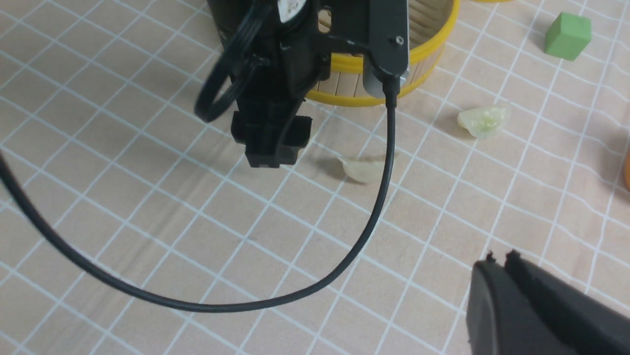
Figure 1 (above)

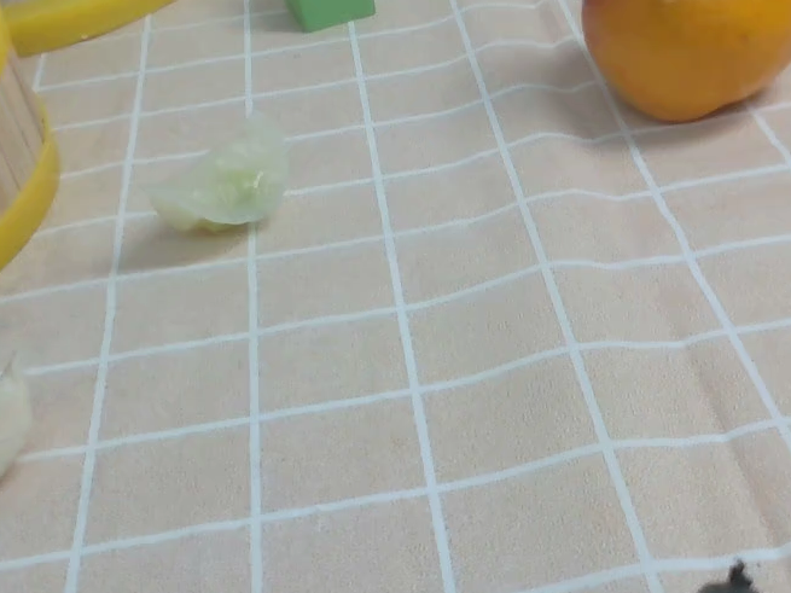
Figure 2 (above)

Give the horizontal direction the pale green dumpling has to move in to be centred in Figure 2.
Right.
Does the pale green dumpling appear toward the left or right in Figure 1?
Right.
